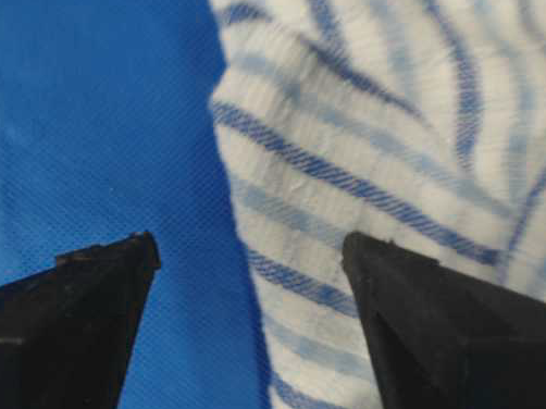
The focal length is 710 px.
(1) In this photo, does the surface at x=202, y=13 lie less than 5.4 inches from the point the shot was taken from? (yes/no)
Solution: No.
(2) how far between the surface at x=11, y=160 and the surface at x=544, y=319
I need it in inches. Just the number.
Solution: 5.5
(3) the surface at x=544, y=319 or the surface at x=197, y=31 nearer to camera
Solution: surface at x=544, y=319
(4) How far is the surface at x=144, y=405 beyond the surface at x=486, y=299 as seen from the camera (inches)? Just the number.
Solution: 3.3
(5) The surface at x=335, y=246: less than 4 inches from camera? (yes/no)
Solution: No.
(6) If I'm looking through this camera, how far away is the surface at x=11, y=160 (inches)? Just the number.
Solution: 7.1
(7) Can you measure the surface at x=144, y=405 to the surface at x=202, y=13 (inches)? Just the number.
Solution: 4.1
